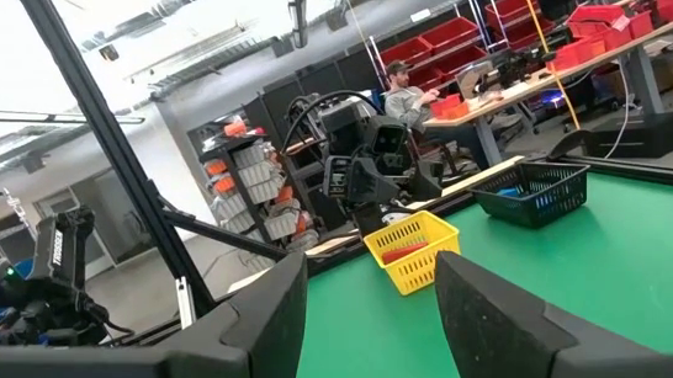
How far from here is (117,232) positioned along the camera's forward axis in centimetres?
447.3

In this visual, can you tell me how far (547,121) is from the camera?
4.098 metres

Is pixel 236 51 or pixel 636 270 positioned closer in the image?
pixel 636 270

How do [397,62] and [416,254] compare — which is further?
[397,62]

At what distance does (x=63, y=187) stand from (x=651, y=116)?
17.886 ft

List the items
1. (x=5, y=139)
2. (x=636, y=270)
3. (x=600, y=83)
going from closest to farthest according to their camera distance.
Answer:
1. (x=636, y=270)
2. (x=600, y=83)
3. (x=5, y=139)

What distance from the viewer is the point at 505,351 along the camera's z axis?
0.070m

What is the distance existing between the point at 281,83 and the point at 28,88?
8.349ft

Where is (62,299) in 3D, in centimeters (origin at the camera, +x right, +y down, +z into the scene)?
(-50.6, 20.5, 71.8)

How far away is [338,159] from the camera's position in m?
0.548

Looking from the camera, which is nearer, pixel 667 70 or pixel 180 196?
pixel 667 70

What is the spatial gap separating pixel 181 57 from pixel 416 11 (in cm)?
273.9

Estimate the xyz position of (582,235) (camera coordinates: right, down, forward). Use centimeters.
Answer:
(30.8, 5.9, 49.9)

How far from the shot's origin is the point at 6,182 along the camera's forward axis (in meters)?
4.294

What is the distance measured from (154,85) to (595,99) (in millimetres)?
4752

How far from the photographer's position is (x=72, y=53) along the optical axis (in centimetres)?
67.1

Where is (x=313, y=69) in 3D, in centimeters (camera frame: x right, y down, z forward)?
(-26.8, -139.3, 469.3)

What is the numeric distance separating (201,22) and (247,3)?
558 mm

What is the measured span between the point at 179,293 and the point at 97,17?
4048mm

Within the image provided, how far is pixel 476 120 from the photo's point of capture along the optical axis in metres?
2.484

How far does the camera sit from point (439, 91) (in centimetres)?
346.5

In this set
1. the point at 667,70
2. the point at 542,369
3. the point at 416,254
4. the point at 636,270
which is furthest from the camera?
the point at 667,70

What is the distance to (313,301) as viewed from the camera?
0.651 m
